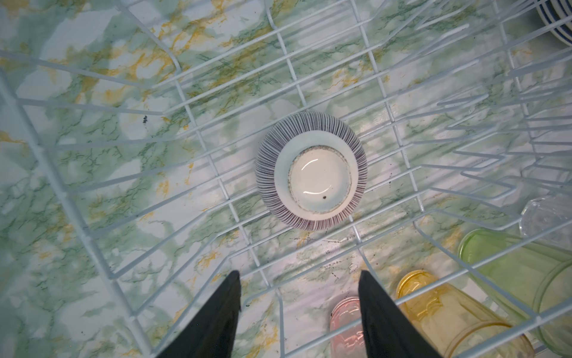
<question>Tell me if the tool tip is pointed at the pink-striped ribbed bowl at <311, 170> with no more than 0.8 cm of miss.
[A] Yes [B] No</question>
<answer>B</answer>
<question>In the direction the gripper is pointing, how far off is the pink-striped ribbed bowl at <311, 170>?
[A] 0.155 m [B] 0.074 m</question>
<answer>B</answer>
